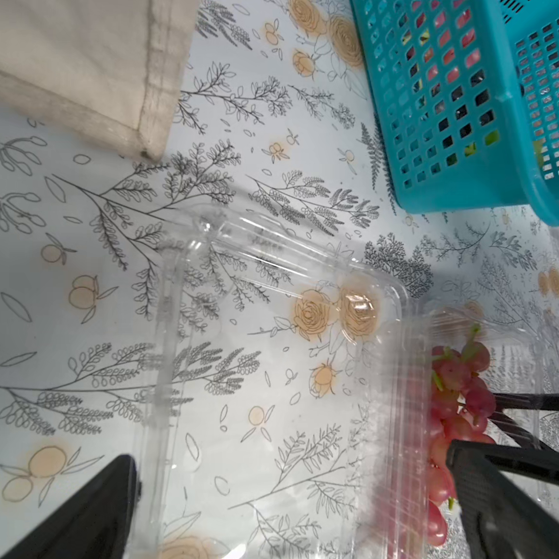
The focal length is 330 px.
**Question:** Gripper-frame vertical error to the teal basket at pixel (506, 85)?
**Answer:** 96 mm up

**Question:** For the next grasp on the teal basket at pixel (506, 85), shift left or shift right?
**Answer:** right

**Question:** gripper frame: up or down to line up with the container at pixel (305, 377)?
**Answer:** down

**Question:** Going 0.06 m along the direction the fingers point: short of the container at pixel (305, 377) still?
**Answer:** yes

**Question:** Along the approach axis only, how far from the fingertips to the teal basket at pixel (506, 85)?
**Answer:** 117 mm

